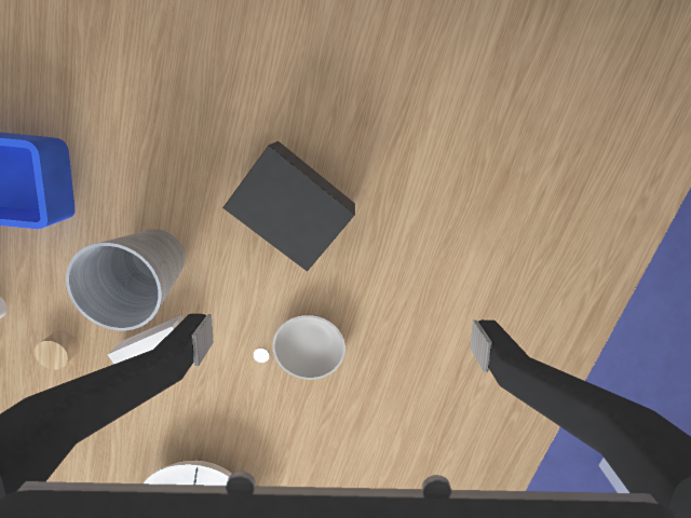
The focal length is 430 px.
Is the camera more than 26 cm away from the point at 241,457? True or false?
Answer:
True
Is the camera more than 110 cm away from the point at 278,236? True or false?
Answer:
False
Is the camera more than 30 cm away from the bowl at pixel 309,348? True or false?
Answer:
True
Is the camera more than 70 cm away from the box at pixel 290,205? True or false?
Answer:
False
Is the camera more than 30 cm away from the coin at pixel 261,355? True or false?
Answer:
True
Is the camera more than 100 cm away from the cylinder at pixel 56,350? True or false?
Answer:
False
